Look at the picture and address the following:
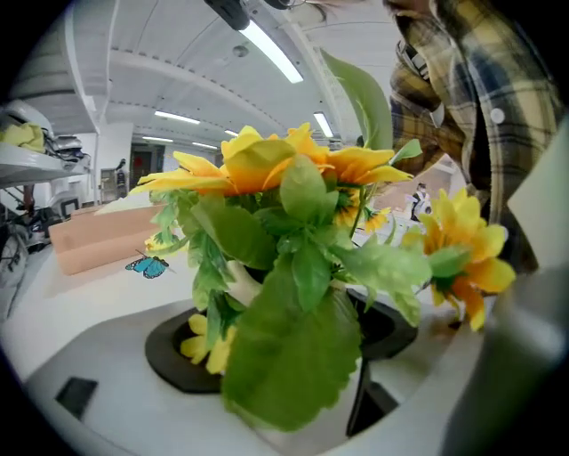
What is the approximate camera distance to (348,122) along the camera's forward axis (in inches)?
109.00

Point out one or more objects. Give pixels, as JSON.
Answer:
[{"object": "pot", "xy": [306, 435]}]

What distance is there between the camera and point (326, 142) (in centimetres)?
387.9

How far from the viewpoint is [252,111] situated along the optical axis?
270.8 cm

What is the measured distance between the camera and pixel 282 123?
349.5 cm

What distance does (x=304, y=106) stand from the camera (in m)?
2.475
